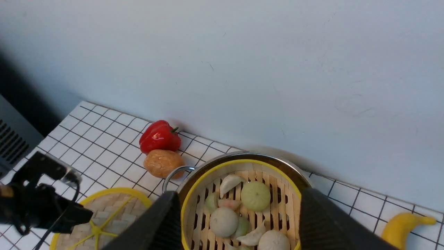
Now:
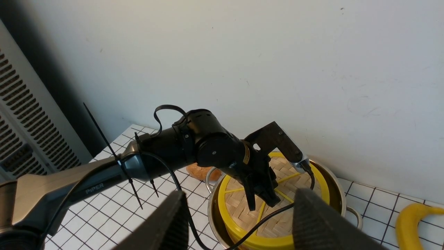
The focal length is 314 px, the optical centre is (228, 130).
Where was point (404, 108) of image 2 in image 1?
[405, 112]
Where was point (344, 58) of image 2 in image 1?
[334, 48]
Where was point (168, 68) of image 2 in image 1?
[112, 43]
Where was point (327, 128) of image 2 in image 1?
[308, 126]
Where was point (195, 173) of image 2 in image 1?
[153, 171]
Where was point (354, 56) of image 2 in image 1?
[348, 47]
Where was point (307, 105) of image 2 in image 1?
[285, 99]
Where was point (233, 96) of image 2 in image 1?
[195, 81]
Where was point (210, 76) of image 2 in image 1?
[165, 56]
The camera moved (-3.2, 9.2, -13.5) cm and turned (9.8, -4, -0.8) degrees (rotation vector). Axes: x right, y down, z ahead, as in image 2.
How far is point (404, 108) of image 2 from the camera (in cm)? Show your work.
Same point in image 1: (405, 112)
Lens distortion: small
Without the rotation = (405, 112) rotated by (-9.8, 4, 0.8) degrees = (436, 169)
Parallax in y = 169 - 108 = 61 px
Pixels from centre = 169 - 130 = 39 px
Depth = (focal length * move down - pixels from centre * move ahead) / parallax = (314 * 9.2 - 39 * (-13.5)) / 61 = (2888.8 - (-526.5)) / 61 = 3415.3 / 61 = 56.0 cm
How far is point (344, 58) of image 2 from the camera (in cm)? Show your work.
Same point in image 1: (334, 48)
Lens distortion: small
Without the rotation = (334, 48) rotated by (-9.8, 4, 0.8) degrees = (356, 104)
Parallax in y = 104 - 58 = 46 px
Pixels from centre = 104 - 130 = -26 px
Depth = (focal length * move down - pixels from centre * move ahead) / parallax = (314 * 9.2 - (-26) * (-13.5)) / 46 = (2888.8 - 351) / 46 = 2537.8 / 46 = 55.2 cm
